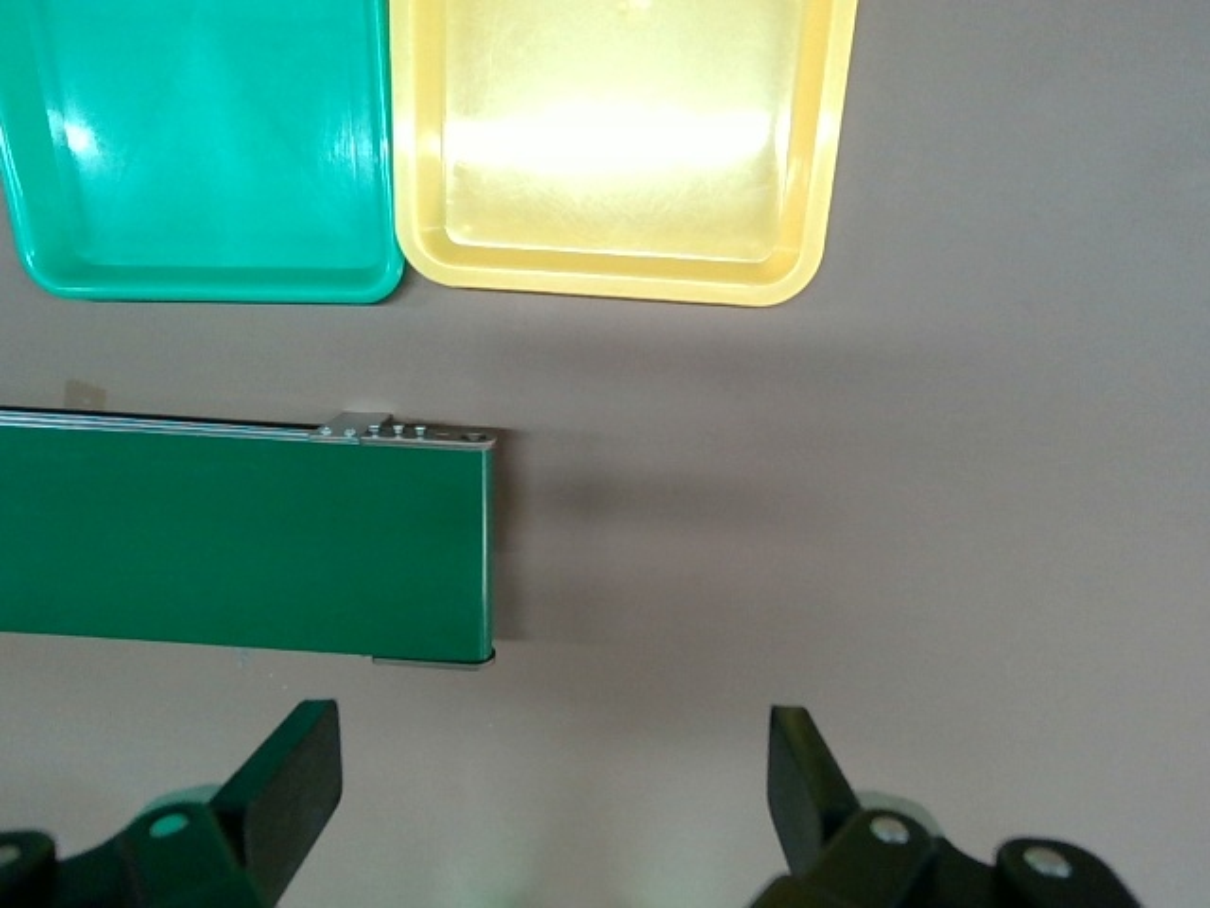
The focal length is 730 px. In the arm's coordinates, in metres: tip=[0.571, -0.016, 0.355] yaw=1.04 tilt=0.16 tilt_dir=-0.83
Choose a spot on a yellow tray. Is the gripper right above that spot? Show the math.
Yellow tray: at (594, 146)
Spot straight below the gripper: (611, 407)
Error right in the picture ~ -0.009 m
Error up in the picture ~ 0.169 m
Picture right, in the arm's axes = (cos(yaw), sin(yaw)) = (cos(1.04), sin(1.04)) = (0.506, 0.862)
Picture up, in the arm's axes = (-sin(yaw), cos(yaw)) = (-0.862, 0.506)
Move = error right * picture right + error up * picture up = -0.009 * (0.506, 0.862) + 0.169 * (-0.862, 0.506) = (-0.150, 0.078) m
Target = tip + move = (0.571, -0.016) + (-0.150, 0.078) = (0.421, 0.062) m
Distance to move = sqrt((-0.150)**2 + 0.078**2) = 0.169 m
Lined up (within 0.02 m)? 0.169 >= 0.02, so no
